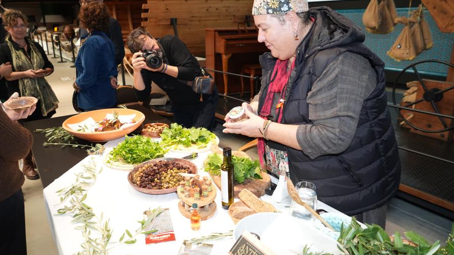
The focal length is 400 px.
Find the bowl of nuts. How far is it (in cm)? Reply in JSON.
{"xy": [160, 175], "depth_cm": 148.8}
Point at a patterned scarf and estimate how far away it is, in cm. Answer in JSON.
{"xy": [273, 92], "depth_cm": 158.5}
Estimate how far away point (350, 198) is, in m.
1.419
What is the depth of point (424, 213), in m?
2.338
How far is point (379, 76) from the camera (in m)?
1.367
